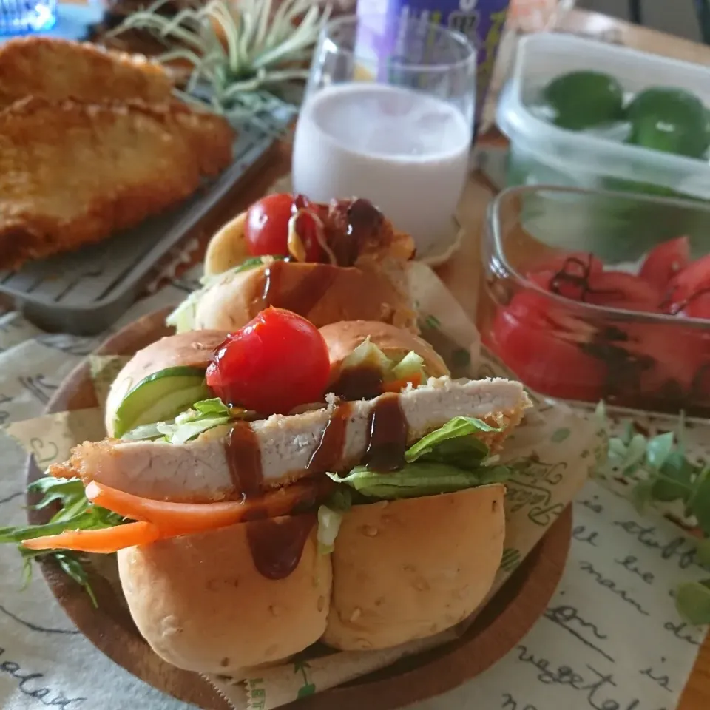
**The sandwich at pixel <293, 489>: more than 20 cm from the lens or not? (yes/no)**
yes

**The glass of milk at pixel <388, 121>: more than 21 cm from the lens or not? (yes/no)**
yes

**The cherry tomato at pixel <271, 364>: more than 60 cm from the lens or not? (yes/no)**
no

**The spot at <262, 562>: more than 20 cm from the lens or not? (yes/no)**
yes

